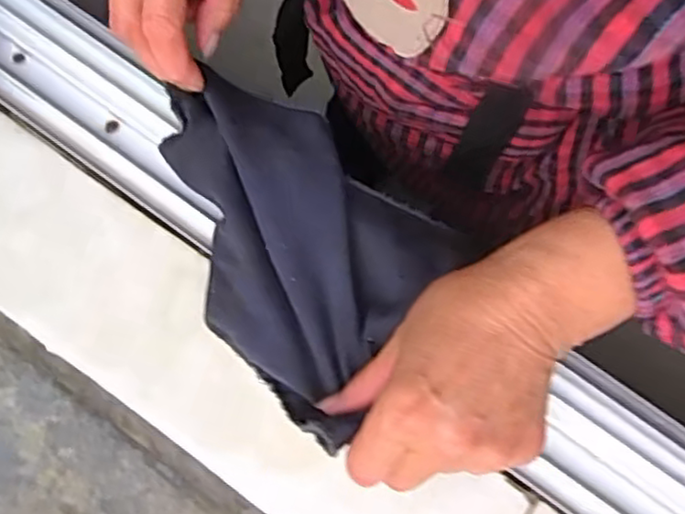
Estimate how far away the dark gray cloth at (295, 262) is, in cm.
37.7
